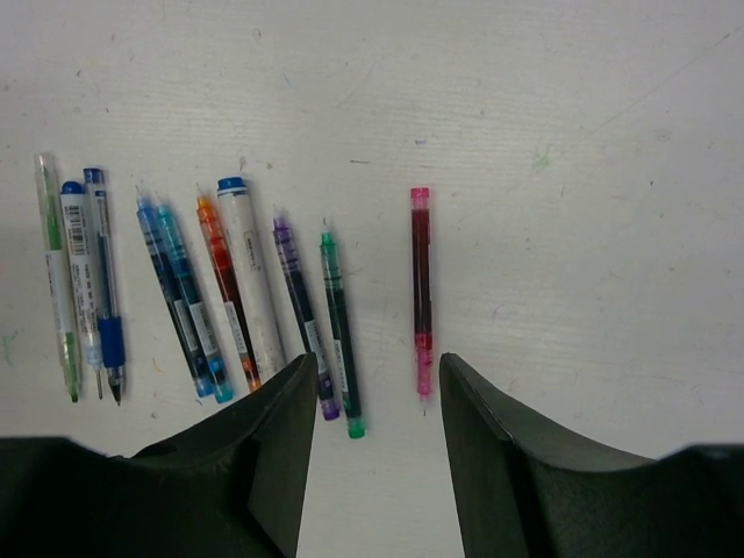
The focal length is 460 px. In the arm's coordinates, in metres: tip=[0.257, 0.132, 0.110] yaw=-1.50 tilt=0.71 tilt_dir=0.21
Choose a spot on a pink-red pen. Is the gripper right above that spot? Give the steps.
Pink-red pen: pixel (422, 292)
Going straight down, the gripper lands at: (399, 288)
Offset right in the image ≈ 0.012 m
Offset up in the image ≈ -0.001 m
Image right, in the arm's axes = (cos(yaw), sin(yaw)) = (cos(-1.50), sin(-1.50)) = (0.071, -0.997)
Image up, in the arm's axes = (-sin(yaw), cos(yaw)) = (0.997, 0.071)
Move = offset right × image right + offset up × image up = 0.012 × (0.071, -0.997) + (-0.001) × (0.997, 0.071) = (0.000, -0.012) m
New position = tip + move = (0.257, 0.132) + (0.000, -0.012) = (0.257, 0.120) m
Distance to move = √(0.000² + (-0.012)²) = 0.012 m
Lined up (within 0.02 m)? 0.012 < 0.02, so yes
